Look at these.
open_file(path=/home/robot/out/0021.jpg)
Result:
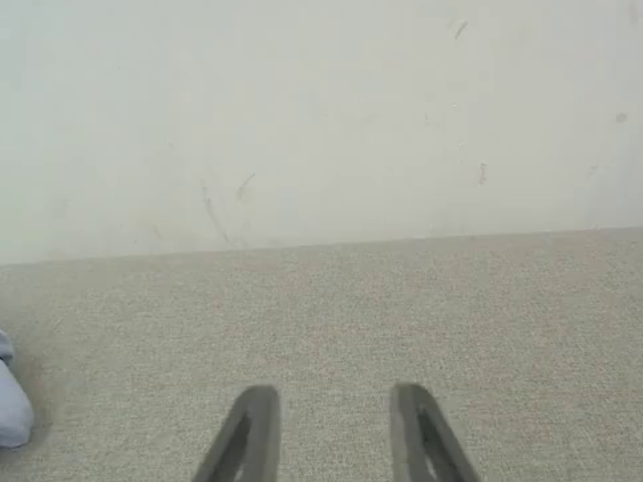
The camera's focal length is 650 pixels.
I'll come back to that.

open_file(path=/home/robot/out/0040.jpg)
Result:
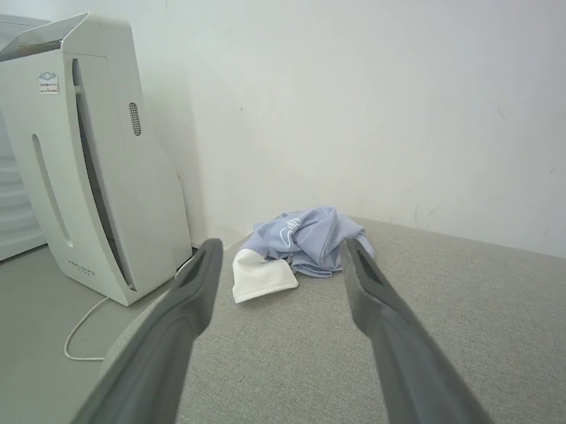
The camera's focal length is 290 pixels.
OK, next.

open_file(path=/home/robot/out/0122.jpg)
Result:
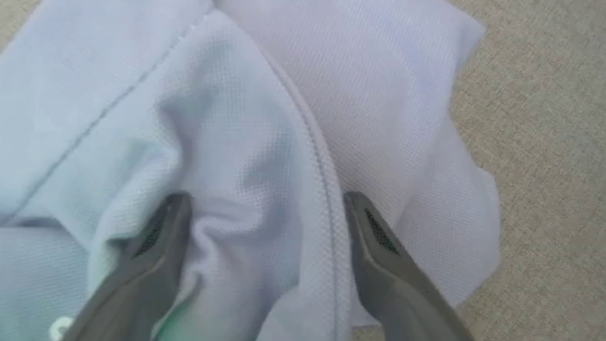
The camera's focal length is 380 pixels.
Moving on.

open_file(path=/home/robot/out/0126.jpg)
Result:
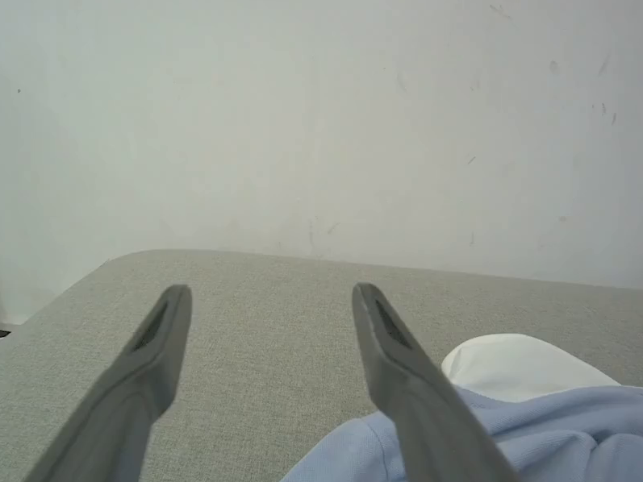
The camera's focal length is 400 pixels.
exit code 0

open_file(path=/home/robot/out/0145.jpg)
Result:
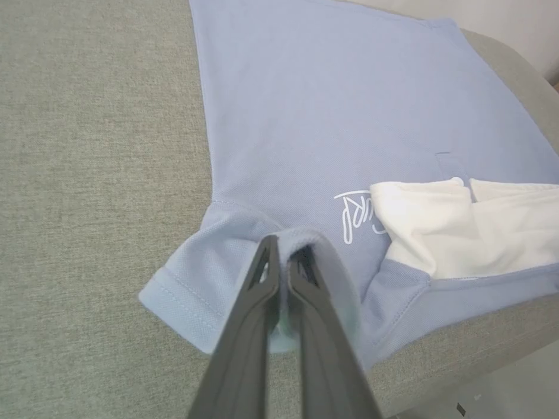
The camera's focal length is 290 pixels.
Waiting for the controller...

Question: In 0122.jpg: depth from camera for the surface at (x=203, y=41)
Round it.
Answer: about 9 centimetres

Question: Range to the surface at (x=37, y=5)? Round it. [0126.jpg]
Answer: about 59 centimetres

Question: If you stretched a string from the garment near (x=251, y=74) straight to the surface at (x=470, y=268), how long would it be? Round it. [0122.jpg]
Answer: about 10 centimetres

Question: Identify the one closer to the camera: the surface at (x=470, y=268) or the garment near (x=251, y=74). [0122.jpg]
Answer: the garment near (x=251, y=74)

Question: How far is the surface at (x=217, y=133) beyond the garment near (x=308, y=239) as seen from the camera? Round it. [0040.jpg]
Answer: about 57 centimetres

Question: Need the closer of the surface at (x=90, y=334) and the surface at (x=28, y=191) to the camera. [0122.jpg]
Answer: the surface at (x=90, y=334)

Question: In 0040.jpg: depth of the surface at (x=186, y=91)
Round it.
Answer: about 95 centimetres

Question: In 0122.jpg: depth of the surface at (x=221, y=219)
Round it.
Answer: about 10 centimetres

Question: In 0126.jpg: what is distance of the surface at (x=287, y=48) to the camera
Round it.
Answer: about 58 centimetres

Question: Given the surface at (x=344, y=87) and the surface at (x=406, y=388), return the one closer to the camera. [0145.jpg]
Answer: the surface at (x=406, y=388)

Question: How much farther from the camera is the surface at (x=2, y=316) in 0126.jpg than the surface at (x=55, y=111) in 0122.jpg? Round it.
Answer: 80 centimetres

